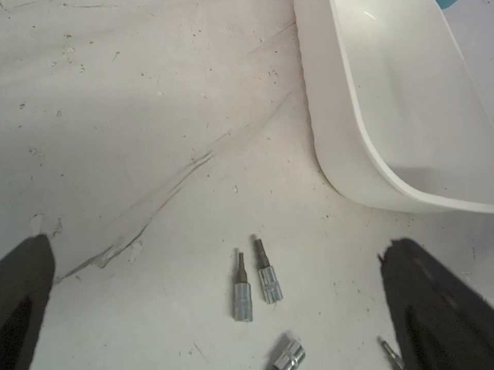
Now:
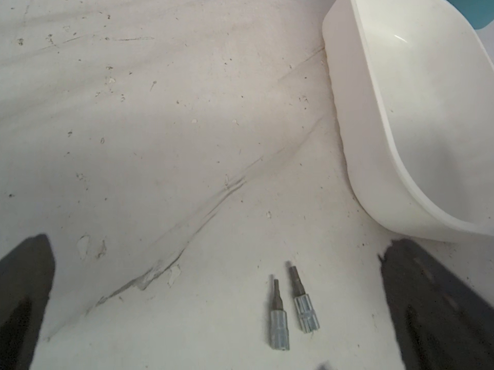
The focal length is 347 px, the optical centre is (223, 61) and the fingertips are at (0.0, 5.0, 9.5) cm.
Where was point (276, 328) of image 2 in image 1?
[240, 300]
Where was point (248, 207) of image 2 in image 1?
[214, 182]
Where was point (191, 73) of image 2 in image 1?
[157, 44]
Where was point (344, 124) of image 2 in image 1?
[313, 99]
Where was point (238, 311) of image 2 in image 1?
[202, 285]
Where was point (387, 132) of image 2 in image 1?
[355, 107]
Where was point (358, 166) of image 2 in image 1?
[326, 140]
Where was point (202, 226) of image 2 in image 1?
[166, 201]
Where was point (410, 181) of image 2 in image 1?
[376, 155]
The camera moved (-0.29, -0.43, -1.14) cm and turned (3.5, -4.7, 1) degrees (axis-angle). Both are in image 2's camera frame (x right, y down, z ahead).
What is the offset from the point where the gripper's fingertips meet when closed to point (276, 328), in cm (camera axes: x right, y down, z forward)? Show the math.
Same point in image 1: (240, 300)
Lens distortion: small
With the camera's turn undone = (240, 300) rotated by (-3.5, 4.7, -1) degrees = (275, 334)
Parallax in y = 334 − 328 = 6 px, too small to triangulate
Estimated depth ≈ 20.9 cm
Right of the camera ≈ 3.3 cm
Down from the camera ≈ 15.1 cm
Offset = (right, down, depth) − fingertips = (3.3, 15.1, 20.9) − (0.0, 5.0, 9.5) = (3.3, 10.1, 11.4) cm
Would closing now pinch that exact spot? no
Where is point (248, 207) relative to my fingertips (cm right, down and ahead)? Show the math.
Same point in image 1: (214, 182)
Lens distortion: small
With the camera's turn undone = (214, 182) rotated by (-3.5, 4.7, -1) degrees = (245, 206)
Parallax in x = 245 − 248 = -3 px, too small to triangulate
Estimated depth ≈ 24.7 cm
Right of the camera ≈ 1.8 cm
Down from the camera ≈ 9.8 cm
Offset = (right, down, depth) − fingertips = (1.8, 9.8, 24.7) − (0.0, 5.0, 9.5) = (1.8, 4.8, 15.2) cm
Would closing now pinch that exact spot? no
